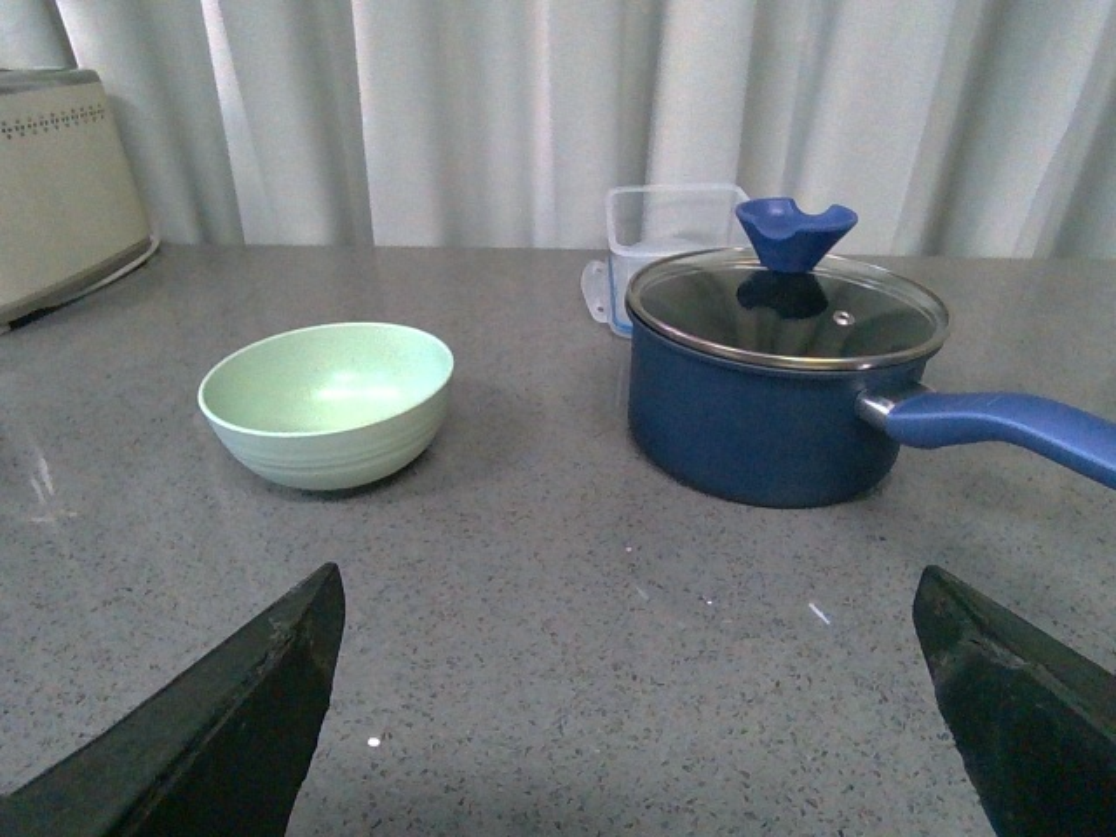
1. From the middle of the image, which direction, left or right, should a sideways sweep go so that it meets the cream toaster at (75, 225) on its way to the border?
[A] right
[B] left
B
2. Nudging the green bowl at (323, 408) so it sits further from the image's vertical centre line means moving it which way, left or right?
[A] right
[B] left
B
